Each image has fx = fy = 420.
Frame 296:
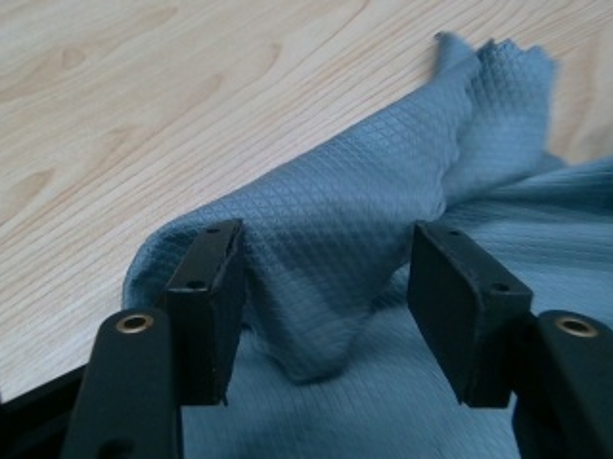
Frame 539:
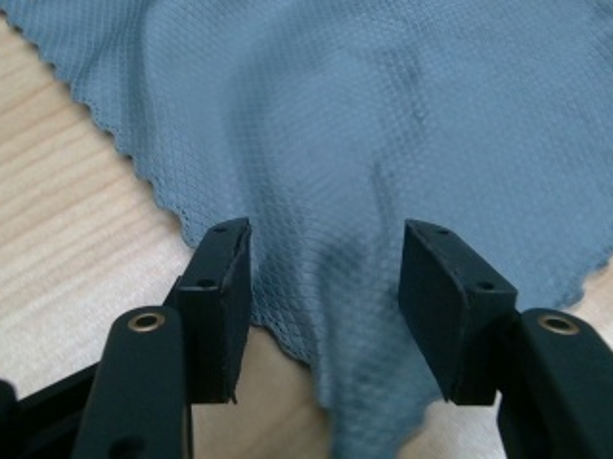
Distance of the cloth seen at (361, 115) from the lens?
14.0 cm

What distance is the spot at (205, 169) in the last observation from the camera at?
11.4 cm

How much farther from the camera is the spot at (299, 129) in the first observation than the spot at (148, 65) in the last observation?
3.4 cm

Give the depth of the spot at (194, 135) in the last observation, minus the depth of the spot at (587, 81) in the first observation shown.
-7.1 cm

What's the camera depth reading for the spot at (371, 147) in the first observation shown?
12.8 cm

